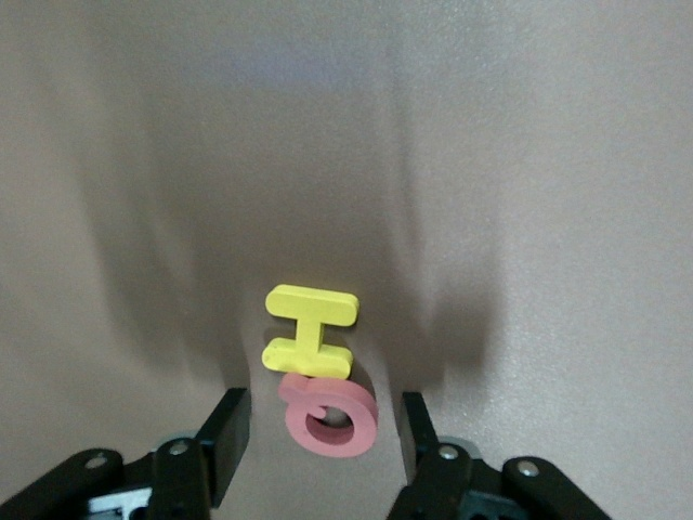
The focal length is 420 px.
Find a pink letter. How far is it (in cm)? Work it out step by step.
Location: (309, 395)
Endpoints: (286, 411), (375, 423)
Size in the image = sqrt((375 - 286)**2 + (423 - 411)**2) = 90 px
Real size ~ 3.0 cm
Depth = focal length * real size / size in the image = 420 * 3.0 / 90 = 14.0 cm
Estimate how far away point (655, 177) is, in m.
0.13
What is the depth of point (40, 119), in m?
0.15
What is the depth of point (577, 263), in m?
0.13
